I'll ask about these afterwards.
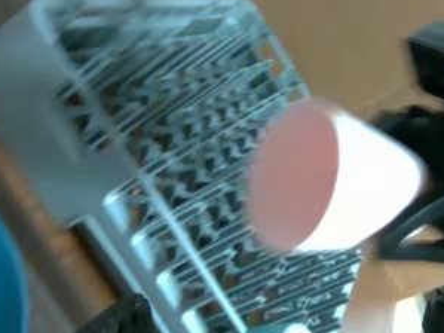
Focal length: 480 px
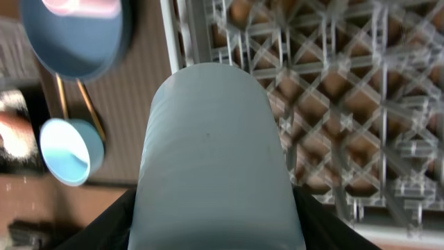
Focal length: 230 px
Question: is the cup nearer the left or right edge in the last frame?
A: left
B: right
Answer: A

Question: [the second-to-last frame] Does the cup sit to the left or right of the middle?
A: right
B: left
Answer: A

